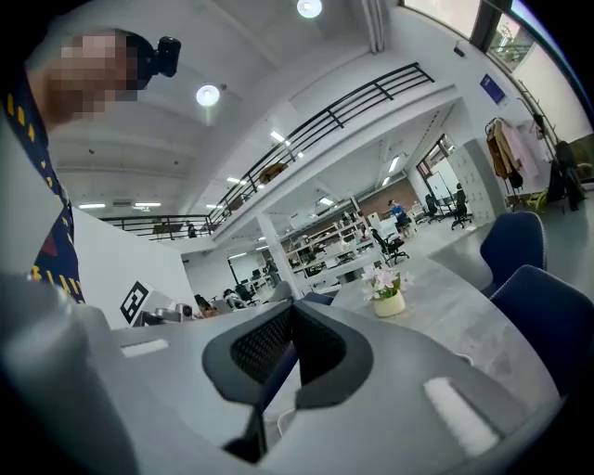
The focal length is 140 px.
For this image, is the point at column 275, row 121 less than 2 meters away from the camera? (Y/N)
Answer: N
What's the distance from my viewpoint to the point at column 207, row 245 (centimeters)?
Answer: around 452.3 centimeters
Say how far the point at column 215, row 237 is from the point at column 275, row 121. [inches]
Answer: around 166.8 inches
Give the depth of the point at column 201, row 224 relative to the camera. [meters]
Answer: around 4.839 meters
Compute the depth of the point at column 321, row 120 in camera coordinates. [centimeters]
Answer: around 268.5 centimeters
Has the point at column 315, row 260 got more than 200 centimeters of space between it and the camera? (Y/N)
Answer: Y
